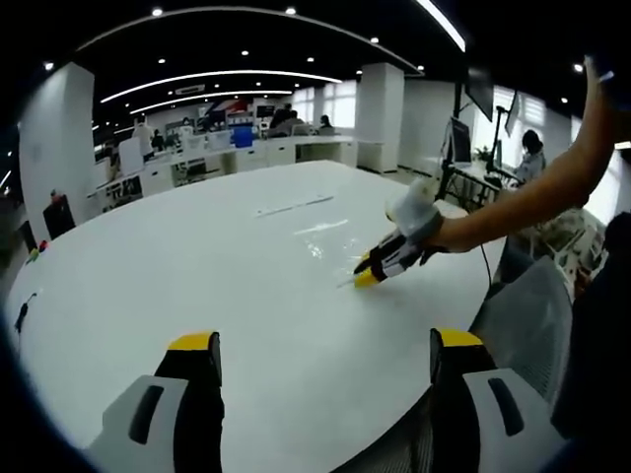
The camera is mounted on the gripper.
**Do you think point (302, 181) or point (259, 335) is closer to the camera?**
It's point (259, 335).

**Tell me which of point (270, 233) and point (238, 106) sits nearer to the lens.**
Point (270, 233), I think.

**Is it point (406, 132) or point (372, 401) that's closer to the camera?**
Looks like point (372, 401).

**What's the straight distance from point (372, 401) over to point (270, 233)? Give it in millimetres.**
About 434 millimetres.

**Depth estimate for point (363, 133), please. Give it in millimetres.**
Depth: 4426 millimetres.

**What's the as-the-crow-flies distance from point (238, 106) to point (363, 133)? Give it in millimetres.**
Approximately 4131 millimetres.

**In the actual world, point (406, 132) is how far from point (259, 335)? Give it in millimetres.**
Close to 5557 millimetres.

